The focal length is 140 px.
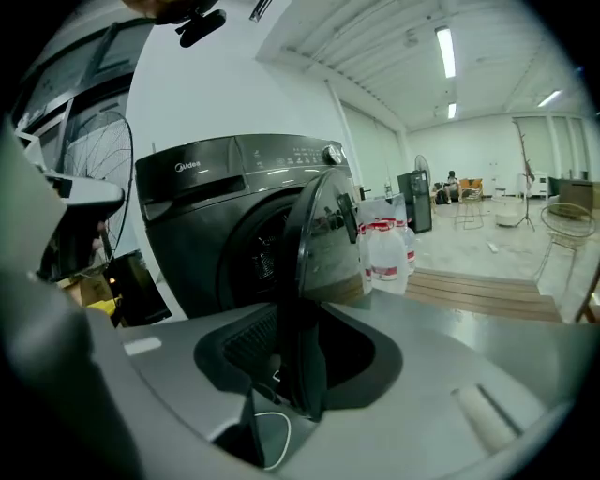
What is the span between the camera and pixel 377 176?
2.523m

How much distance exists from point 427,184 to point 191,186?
9.264 feet

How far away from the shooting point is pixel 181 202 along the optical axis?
19.4 cm

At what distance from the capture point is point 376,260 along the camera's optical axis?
815mm

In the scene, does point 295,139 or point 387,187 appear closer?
point 295,139

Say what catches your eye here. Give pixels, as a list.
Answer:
- door [322, 234]

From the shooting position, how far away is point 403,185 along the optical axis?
2.010m

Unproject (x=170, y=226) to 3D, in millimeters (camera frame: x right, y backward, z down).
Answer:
(-216, -186, -17)

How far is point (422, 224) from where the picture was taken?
6.391ft

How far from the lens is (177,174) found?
18.6cm

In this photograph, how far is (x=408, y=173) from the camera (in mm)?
1841

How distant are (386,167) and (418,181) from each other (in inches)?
50.21

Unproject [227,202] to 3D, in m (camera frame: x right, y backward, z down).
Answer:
(-0.133, -0.237, -0.061)

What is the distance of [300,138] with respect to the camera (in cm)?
33.3

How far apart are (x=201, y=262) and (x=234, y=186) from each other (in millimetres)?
152

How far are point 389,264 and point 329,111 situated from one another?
1.923 m

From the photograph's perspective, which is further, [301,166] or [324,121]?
[324,121]

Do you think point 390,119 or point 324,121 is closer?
point 324,121
